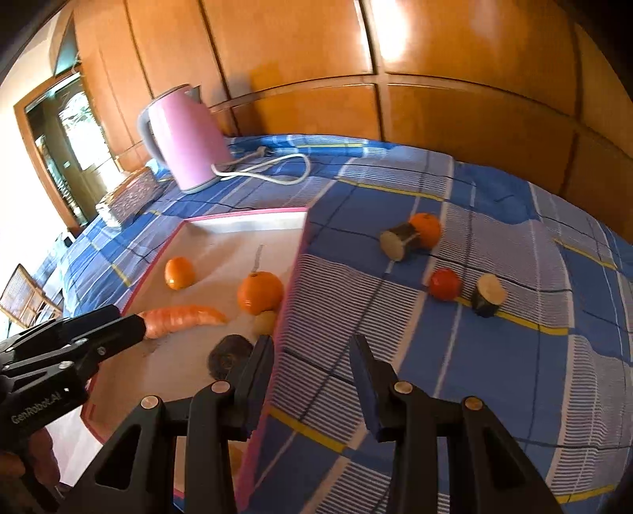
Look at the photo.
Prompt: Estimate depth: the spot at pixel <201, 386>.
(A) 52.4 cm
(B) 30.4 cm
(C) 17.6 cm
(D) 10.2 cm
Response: C

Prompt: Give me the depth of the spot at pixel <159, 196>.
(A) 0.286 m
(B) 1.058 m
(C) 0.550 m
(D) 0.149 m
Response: C

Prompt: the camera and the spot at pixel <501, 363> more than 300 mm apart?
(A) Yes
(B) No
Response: B

